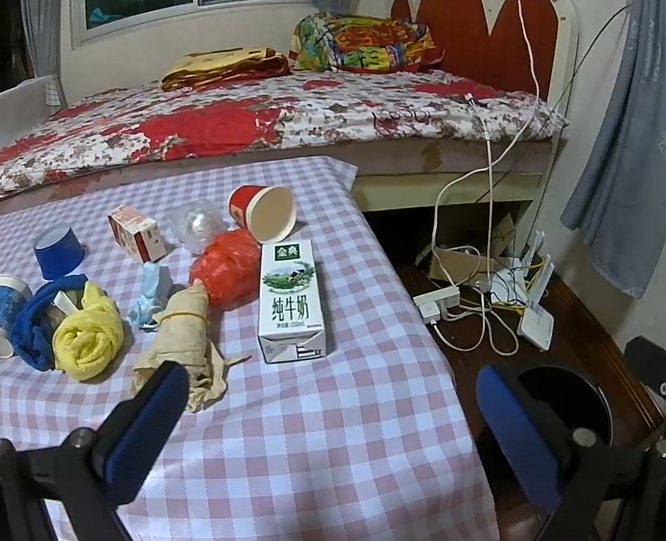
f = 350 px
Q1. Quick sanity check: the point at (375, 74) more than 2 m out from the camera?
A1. Nope

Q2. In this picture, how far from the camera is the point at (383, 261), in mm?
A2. 388 mm

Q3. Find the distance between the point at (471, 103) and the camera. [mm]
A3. 747 mm

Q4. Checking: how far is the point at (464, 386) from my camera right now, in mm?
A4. 741 mm

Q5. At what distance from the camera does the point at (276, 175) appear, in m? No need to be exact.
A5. 0.59 m

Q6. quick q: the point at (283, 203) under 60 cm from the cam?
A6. Yep

